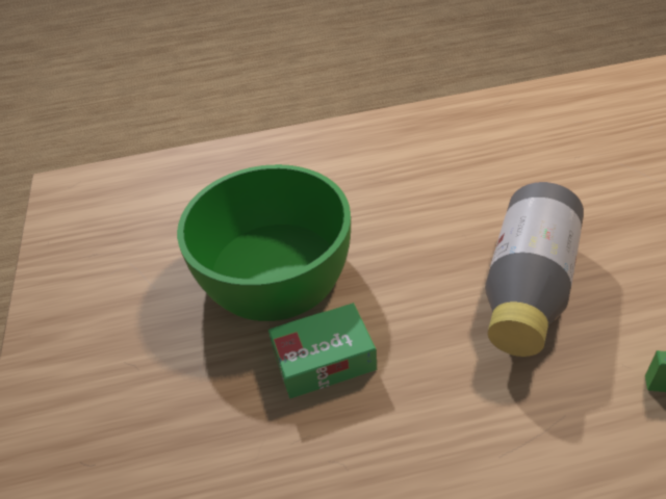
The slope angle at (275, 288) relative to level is 88 degrees.
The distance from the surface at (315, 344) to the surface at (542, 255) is 13.5 cm.
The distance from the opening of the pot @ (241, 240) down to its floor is 4.3 cm.
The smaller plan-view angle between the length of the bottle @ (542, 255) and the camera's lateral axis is 69 degrees.
